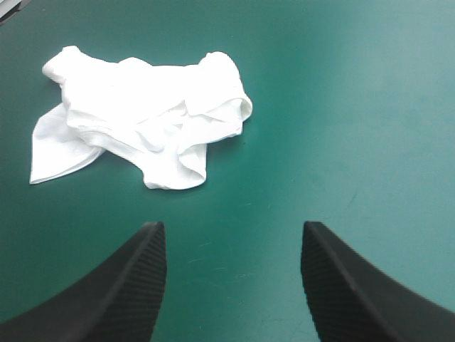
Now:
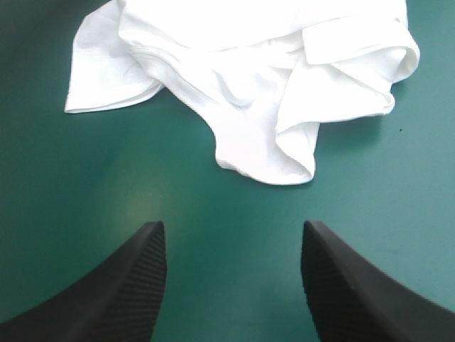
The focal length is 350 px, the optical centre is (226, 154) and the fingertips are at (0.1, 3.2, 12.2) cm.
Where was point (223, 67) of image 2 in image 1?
[142, 130]
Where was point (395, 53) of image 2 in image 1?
[235, 101]
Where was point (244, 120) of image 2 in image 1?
[160, 158]
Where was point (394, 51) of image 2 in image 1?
[234, 101]
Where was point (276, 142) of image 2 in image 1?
[180, 161]
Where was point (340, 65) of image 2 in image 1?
[209, 113]
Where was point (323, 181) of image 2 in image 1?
[213, 180]
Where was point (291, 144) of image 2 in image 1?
[190, 161]
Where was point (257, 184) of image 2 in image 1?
[174, 192]
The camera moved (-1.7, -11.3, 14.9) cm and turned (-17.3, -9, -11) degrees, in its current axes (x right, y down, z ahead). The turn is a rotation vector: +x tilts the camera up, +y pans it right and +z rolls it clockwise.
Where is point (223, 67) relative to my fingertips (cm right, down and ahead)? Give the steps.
Same point in image 1: (142, 130)
Lens distortion: small
Without the rotation = (142, 130) rotated by (17.3, 9, 11) degrees = (211, 9)
Disparity in y = 9 − 67 = -58 px
Pixels from centre = 9 − 154 = -145 px
Depth = (focal length × move down − pixels from centre × move ahead) ÷ disparity = (350 × (-11.3) − (-145) × 14.9) ÷ (-58) = (-3955 − (-2160.5)) ÷ (-58) = -1794.5 ÷ (-58) = 30.9 cm
Right of the camera = (x − centre x) × depth ÷ focal length = (223 − 226) × 30.9 ÷ 350 = -0.3 cm
Down from the camera = (y − centre y) × depth ÷ focal length = (67 − 154) × 30.9 ÷ 350 = -7.7 cm
From the fingertips = (right, down, depth) − fingertips = (-0.3, -7.7, 30.9) − (0.1, 3.2, 12.2) = (-0.4, -10.9, 18.7) cm
Is that point where the fingertips would close? no
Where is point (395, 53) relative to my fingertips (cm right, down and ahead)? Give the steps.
Same point in image 1: (235, 101)
Lens distortion: small
Without the rotation = (235, 101) rotated by (17.3, 9, 11) degrees = (317, -9)
Disparity in x = 317 − 395 = -78 px
Pixels from centre = 317 − 226 = 91 px
Depth = (focal length × move right − pixels from centre × move ahead) ÷ disparity = (350 × (-1.7) − 91 × 14.9) ÷ (-78) = (-595 − 1355.9) ÷ (-78) = -1950.9 ÷ (-78) = 25.0 cm
Right of the camera = (x − centre x) × depth ÷ focal length = (395 − 226) × 25.0 ÷ 350 = 12.1 cm
Down from the camera = (y − centre y) × depth ÷ focal length = (53 − 154) × 25.0 ÷ 350 = -7.2 cm
From the fingertips = (right, down, depth) − fingertips = (12.1, -7.2, 25.0) − (0.1, 3.2, 12.2) = (12.0, -10.4, 12.8) cm
Is that point where the fingertips would close? no
